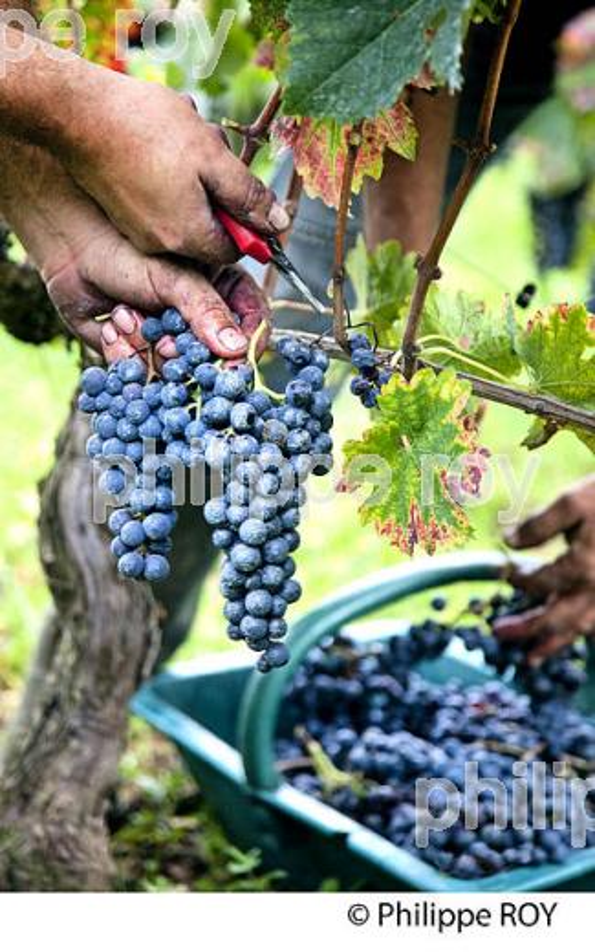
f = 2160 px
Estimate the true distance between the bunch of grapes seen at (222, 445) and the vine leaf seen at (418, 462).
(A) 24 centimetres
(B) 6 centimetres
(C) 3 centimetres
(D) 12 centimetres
D
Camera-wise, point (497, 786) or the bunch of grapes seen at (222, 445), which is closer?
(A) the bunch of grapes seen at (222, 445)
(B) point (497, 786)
A
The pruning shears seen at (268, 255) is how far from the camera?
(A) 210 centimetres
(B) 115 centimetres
B
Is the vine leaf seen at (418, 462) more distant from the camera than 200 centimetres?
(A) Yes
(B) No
B
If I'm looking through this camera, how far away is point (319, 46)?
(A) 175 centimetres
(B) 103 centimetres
B
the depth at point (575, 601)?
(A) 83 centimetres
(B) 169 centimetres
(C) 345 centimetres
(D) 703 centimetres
B
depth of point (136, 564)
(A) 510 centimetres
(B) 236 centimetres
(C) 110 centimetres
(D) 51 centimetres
C
